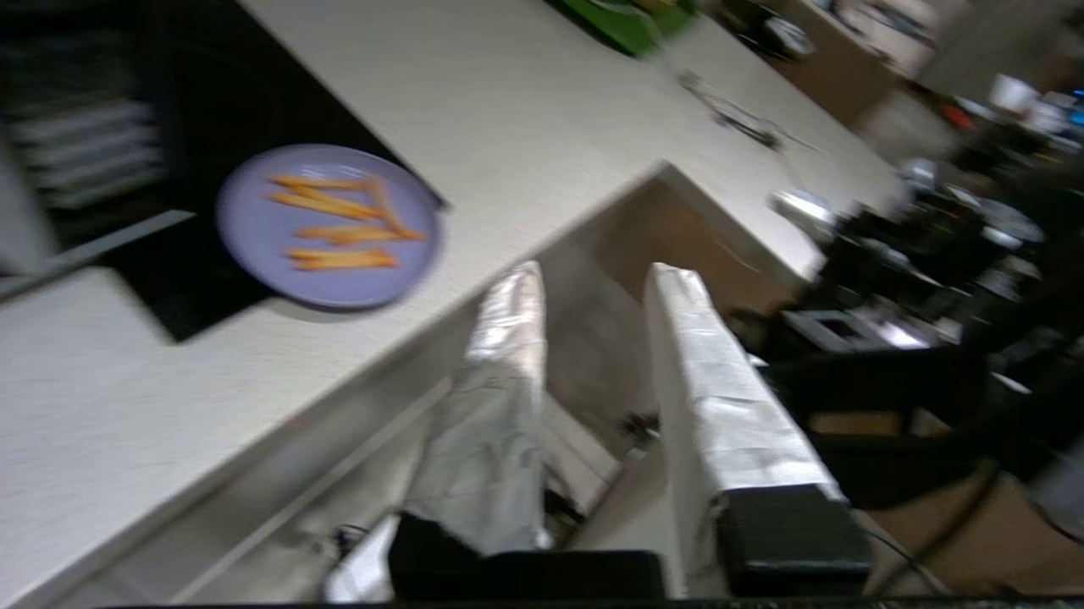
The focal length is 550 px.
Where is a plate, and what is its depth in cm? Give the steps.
Location: (261, 222)
Opposite edges: (219, 192), (434, 257)
Apparent size = √((434 - 219)² + (257 - 192)²) = 225 px
Actual size ≈ 21.6 cm
Depth = focal length × actual size / apparent size = 550 × 21.6 / 225 = 52.8 cm
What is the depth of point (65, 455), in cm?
37.4
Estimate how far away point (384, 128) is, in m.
0.669
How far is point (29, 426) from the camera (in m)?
0.376
